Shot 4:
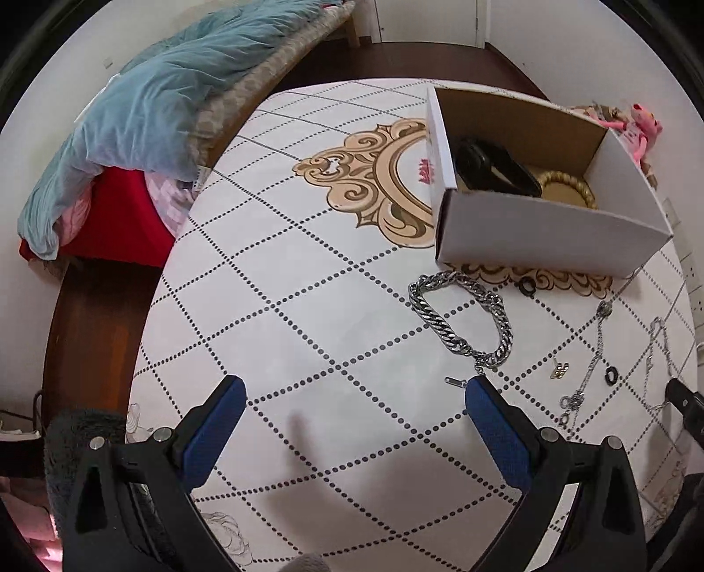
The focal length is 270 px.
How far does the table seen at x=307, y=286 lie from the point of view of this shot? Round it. Somewhere near 0.18 m.
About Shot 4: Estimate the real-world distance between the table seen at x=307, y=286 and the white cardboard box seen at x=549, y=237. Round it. Looks like 0.16 m.
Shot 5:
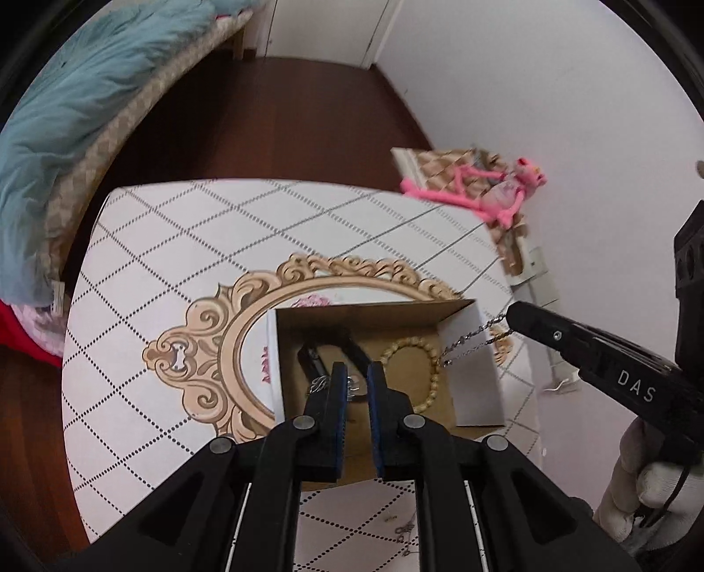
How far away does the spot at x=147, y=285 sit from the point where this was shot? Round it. Approximately 0.21 m.
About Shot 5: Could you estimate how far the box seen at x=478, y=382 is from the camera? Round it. 0.23 m, roughly.
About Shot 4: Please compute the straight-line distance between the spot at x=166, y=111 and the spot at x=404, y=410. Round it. The distance is about 0.46 m.
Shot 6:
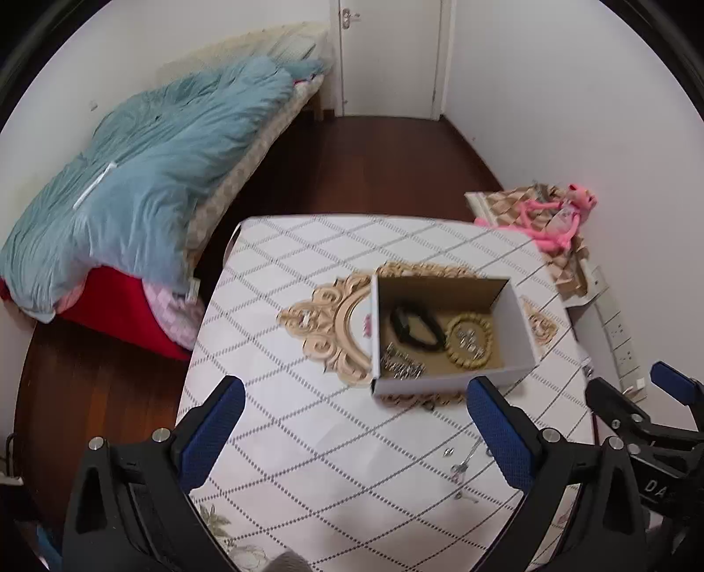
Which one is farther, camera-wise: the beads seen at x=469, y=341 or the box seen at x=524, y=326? The beads is further.
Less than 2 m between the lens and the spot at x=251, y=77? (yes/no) yes
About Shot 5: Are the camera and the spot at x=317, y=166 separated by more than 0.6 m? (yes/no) yes
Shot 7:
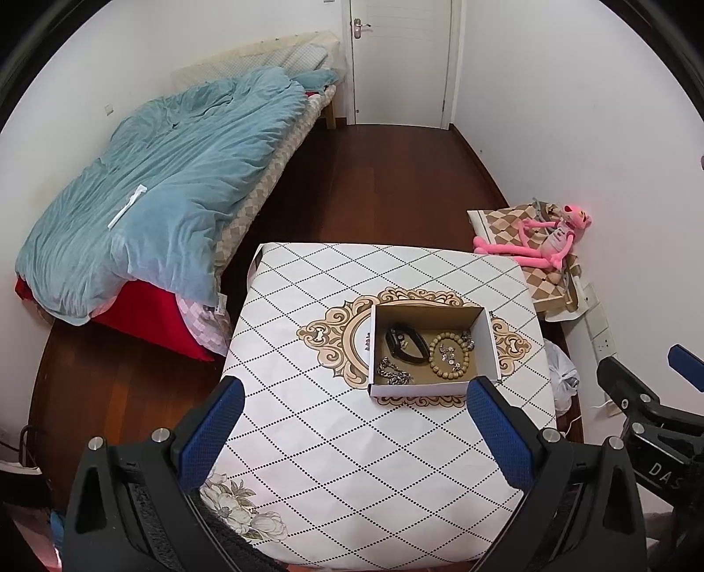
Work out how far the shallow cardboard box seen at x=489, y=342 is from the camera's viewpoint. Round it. Maybe 0.36 m.
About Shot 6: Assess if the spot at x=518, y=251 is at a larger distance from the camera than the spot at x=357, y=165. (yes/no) no
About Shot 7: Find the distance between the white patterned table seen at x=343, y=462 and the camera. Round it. Close to 0.33 m.
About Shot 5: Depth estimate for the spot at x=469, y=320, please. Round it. About 0.24 m.
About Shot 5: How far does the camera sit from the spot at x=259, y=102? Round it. Close to 1.09 m.
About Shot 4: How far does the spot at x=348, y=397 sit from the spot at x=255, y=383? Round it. I get 0.06 m.
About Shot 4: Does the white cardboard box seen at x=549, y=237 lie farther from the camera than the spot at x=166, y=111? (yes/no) no
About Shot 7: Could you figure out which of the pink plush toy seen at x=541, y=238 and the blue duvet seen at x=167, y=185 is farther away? The pink plush toy is the more distant one.
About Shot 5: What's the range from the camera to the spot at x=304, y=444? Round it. 0.07 m, roughly.
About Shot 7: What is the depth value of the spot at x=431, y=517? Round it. It's roughly 0.28 m from the lens.
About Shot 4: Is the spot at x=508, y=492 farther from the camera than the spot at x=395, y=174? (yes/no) no
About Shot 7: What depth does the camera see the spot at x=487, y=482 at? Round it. That's 0.30 m.
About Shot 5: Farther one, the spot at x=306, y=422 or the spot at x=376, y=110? That's the spot at x=376, y=110.
